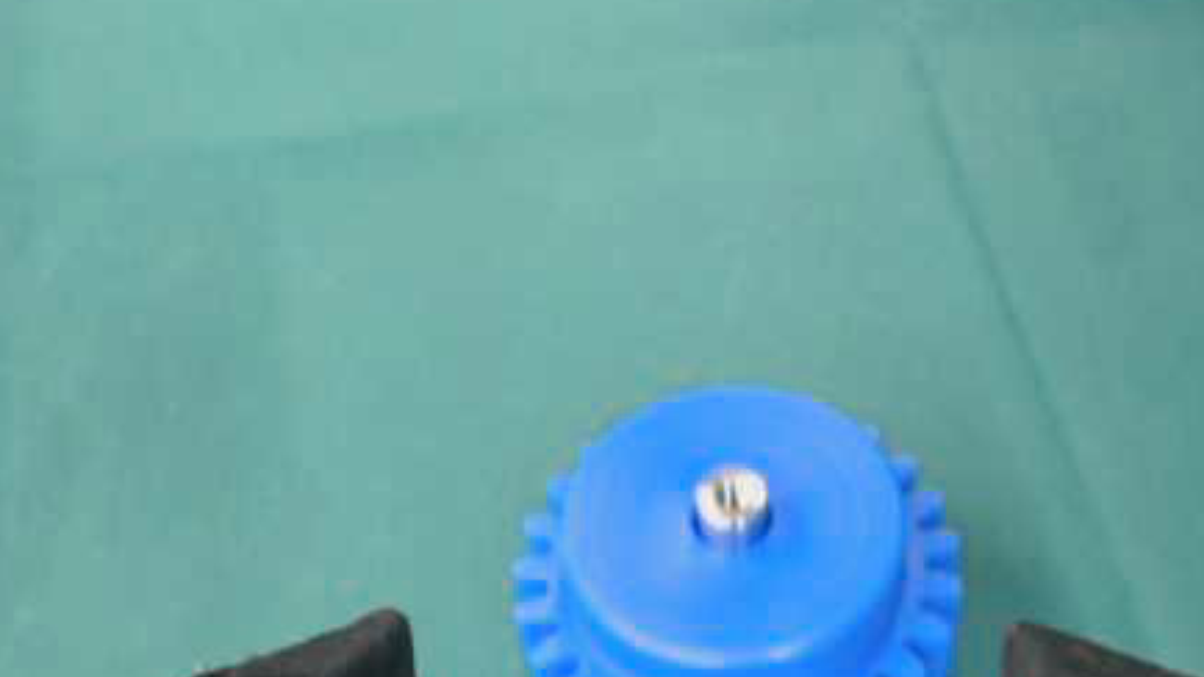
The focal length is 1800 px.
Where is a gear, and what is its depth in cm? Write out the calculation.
Position in the image: (739, 592)
Opposite edges: (517, 613), (958, 613)
Span in pixels = 958 - 517 = 441 px
Real span ≈ 7.7 cm
Depth = focal length × real span / span in pixels = 1800 × 7.7 / 441 = 31.4 cm
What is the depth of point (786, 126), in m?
0.419
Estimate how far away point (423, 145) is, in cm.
42.2
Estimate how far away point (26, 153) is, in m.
0.427
